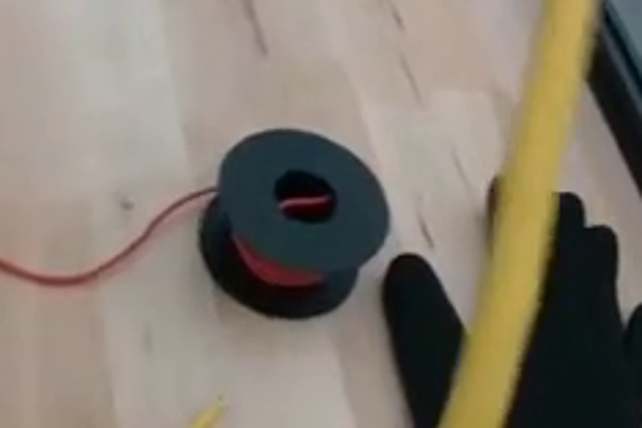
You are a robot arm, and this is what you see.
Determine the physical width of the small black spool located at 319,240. about 6.0 centimetres
